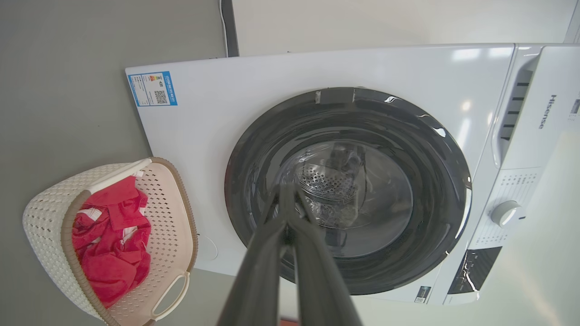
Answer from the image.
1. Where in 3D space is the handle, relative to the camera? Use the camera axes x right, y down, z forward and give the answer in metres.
-0.231, 0.261, 0.467
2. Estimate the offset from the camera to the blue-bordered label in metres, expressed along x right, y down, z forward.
-0.279, -0.182, 0.448
